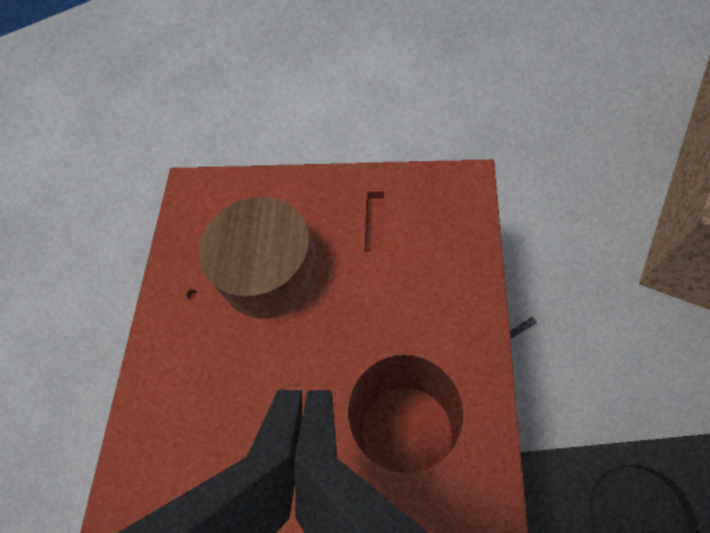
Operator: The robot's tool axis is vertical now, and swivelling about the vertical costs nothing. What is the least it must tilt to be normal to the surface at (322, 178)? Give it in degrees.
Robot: 0°
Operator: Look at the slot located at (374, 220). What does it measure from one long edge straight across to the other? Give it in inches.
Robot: 0.3 inches
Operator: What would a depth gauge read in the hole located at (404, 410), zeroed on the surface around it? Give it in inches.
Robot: 2.1 inches
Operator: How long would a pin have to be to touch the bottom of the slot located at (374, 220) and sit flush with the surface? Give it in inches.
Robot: 0.2 inches
